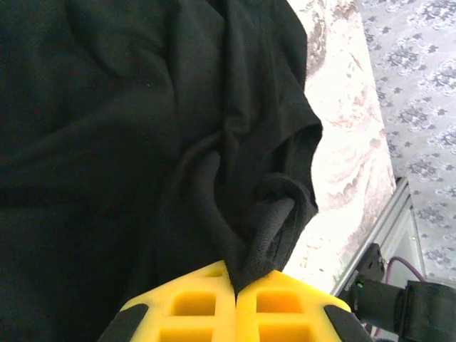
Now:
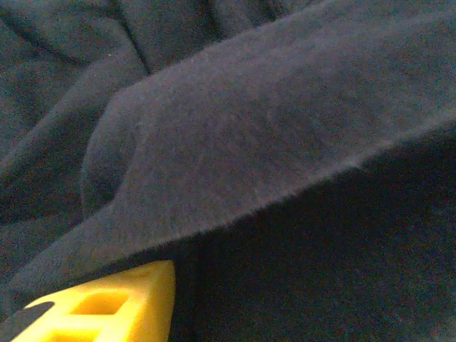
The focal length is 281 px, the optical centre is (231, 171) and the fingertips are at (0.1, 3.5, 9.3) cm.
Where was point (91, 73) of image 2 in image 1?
[131, 96]
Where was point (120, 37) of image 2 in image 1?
[164, 78]
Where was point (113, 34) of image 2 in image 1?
[156, 69]
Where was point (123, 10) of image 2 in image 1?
[175, 59]
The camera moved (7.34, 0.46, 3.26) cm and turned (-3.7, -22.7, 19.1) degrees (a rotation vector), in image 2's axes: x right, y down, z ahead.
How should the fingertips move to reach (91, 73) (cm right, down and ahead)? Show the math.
Match in image 1: (131, 96)
Lens distortion: small
With the camera's turn undone = (131, 96) rotated by (3.7, 22.7, -19.1) degrees = (223, 100)
Parallax in x = 223 − 91 = 132 px
Pixels from centre = 223 − 231 = -8 px
Depth = (focal length × move right − pixels from centre × move ahead) / parallax = (281 × 7.34 − (-8) × 3.26) / 132 = (2062.54 − (-26.08)) / 132 = 2088.62 / 132 = 15.8 cm
Right of the camera ≈ -8.0 cm
Down from the camera ≈ -5.6 cm
From the fingertips = (right, down, depth) − fingertips = (-8.0, -5.6, 15.8) − (0.1, 3.5, 9.3) = (-8.1, -9.1, 6.5) cm
Between the fingers? no
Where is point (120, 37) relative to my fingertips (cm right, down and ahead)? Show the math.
Match in image 1: (164, 78)
Lens distortion: small
With the camera's turn undone = (164, 78) rotated by (3.7, 22.7, -19.1) degrees = (245, 70)
Parallax in x = 245 − 120 = 125 px
Pixels from centre = 245 − 231 = 14 px
Depth = (focal length × move right − pixels from centre × move ahead) / parallax = (281 × 7.34 − 14 × 3.26) / 125 = (2062.54 − 45.64) / 125 = 2016.9 / 125 = 16.1 cm
Right of the camera = (x − centre x) × depth / focal length = (120 − 231) × 16.1 / 281 = -6.4 cm
Down from the camera = (y − centre y) × depth / focal length = (37 − 171) × 16.1 / 281 = -7.7 cm
From the fingertips = (right, down, depth) − fingertips = (-6.4, -7.7, 16.1) − (0.1, 3.5, 9.3) = (-6.5, -11.2, 6.8) cm
Between the fingers? no
